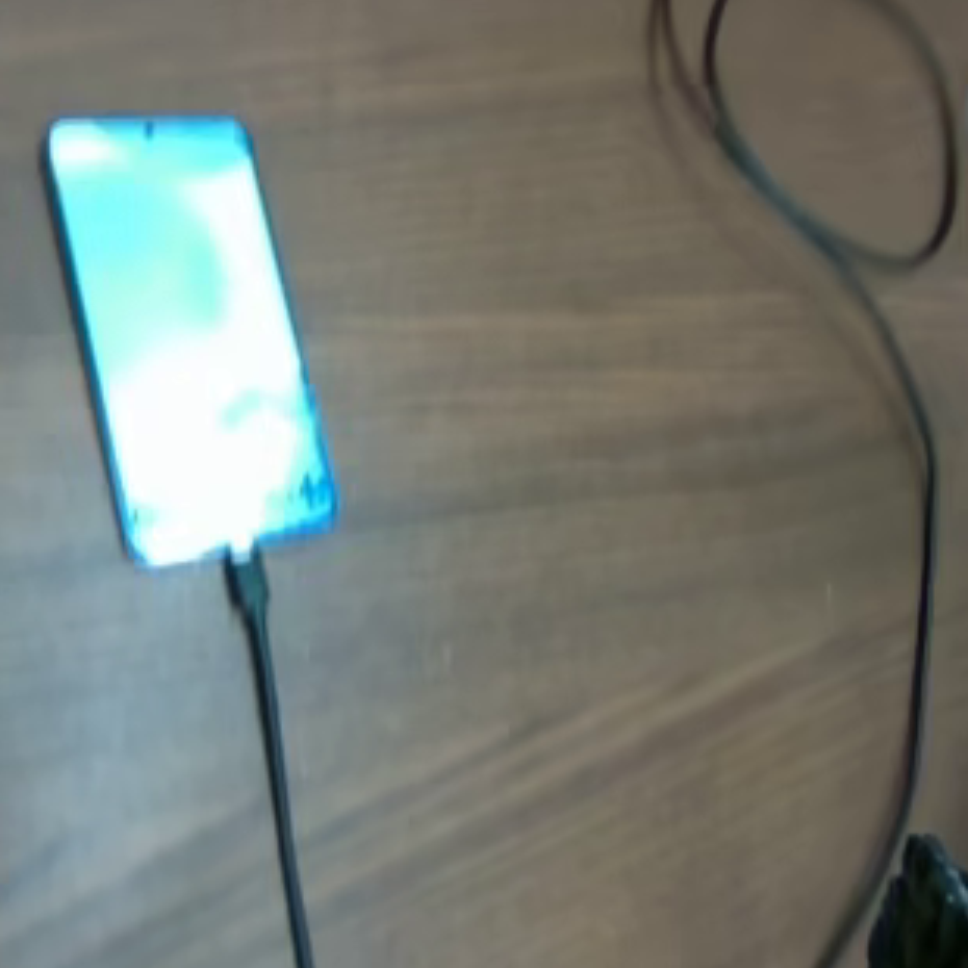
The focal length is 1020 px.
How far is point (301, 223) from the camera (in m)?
0.397
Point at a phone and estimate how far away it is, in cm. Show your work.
Location: (170, 251)
Opposite edges: (142, 118), (237, 548)
Size in the image = √((237 − 142)² + (548 − 118)²) = 440 px
True size ≈ 16.3 cm
Distance = focal length × true size ÷ size in the image = 1020 × 16.3 ÷ 440 = 37.8 cm
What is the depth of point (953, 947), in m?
0.087
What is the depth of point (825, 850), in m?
0.440
